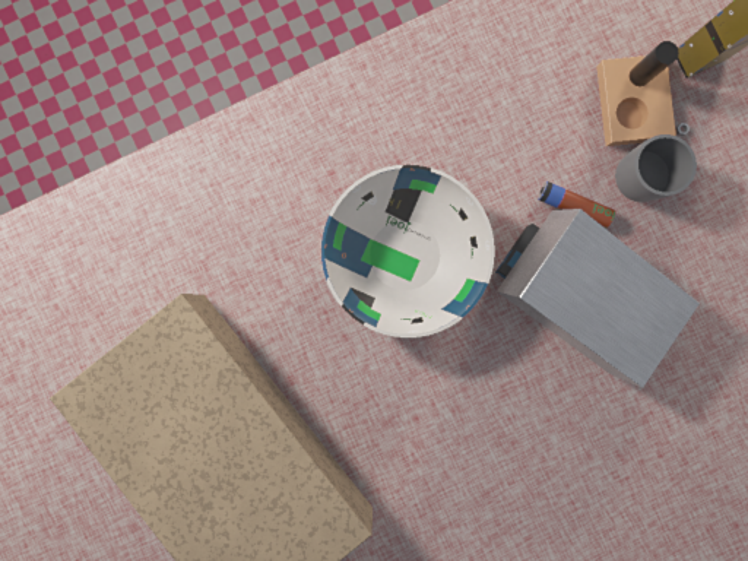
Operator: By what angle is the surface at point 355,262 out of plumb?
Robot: approx. 51°
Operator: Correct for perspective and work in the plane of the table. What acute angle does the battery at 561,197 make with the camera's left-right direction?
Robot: approx. 23°
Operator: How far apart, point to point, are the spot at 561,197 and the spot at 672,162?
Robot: approx. 0.102 meters
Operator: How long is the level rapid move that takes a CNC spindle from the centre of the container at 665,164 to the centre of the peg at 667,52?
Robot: approx. 0.086 meters
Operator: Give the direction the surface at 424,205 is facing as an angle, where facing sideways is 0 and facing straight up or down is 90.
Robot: approx. 50°
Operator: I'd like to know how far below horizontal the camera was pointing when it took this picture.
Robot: approx. 88°
